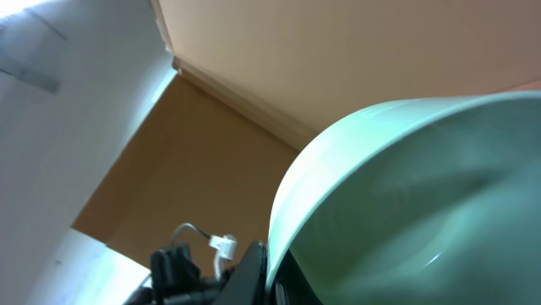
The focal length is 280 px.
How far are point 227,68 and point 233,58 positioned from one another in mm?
85

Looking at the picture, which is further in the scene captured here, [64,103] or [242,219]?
[64,103]

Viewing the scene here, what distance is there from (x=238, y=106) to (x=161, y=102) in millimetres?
306

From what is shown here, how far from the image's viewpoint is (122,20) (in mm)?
2255

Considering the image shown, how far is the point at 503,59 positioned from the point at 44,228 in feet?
8.83

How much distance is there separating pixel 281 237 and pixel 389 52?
1.811ft

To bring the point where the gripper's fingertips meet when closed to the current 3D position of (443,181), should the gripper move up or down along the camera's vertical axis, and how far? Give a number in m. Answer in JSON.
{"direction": "up", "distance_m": 0.020}

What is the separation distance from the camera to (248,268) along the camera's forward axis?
71 mm

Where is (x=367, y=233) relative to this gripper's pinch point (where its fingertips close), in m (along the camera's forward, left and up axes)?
(0.054, -0.054, -0.009)

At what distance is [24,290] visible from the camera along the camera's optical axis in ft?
6.49

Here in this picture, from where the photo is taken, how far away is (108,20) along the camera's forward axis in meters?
2.22

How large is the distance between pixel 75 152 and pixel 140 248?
155.1cm

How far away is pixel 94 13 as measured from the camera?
85.81 inches

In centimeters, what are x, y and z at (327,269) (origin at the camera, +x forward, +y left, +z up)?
(14.8, -3.2, -6.4)

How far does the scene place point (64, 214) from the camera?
207.1 cm

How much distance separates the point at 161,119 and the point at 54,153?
5.177ft

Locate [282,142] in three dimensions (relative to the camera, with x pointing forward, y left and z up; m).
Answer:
(1.197, -0.065, 0.040)

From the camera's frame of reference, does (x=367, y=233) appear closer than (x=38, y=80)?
Yes

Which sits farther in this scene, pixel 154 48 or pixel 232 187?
pixel 154 48

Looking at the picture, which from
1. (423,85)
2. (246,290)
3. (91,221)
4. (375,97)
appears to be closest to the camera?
(246,290)

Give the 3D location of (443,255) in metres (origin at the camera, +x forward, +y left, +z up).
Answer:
(0.145, -0.093, -0.055)

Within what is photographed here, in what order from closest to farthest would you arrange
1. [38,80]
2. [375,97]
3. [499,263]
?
1. [499,263]
2. [375,97]
3. [38,80]

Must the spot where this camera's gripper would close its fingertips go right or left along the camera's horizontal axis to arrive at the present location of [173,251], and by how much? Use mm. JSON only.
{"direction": "left", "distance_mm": 166}

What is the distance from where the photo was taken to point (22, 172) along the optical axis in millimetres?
2006

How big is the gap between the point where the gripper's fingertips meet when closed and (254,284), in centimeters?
3.2

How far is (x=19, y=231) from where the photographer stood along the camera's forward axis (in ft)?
6.51

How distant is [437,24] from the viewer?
1.401 ft
